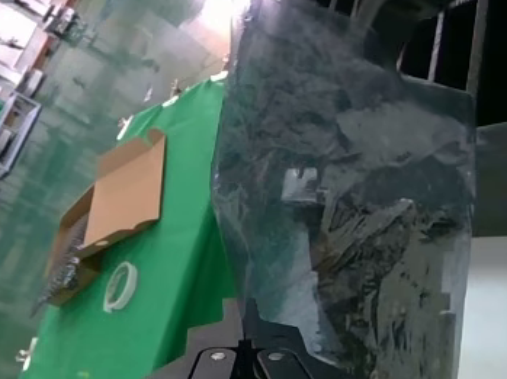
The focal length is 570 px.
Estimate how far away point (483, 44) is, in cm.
44.0
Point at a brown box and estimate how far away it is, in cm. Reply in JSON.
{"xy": [121, 202], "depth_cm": 117.3}
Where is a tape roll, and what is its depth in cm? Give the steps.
Location: (114, 301)
Endpoints: (108, 313), (131, 266)
Apparent span = sqrt((131 - 108)^2 + (313 - 266)^2) = 52 px
Real span ≈ 9.5 cm
Distance from the camera = focal length * real span / apparent span = 570 * 9.5 / 52 = 104.1 cm
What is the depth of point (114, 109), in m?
4.558
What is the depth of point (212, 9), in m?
3.833
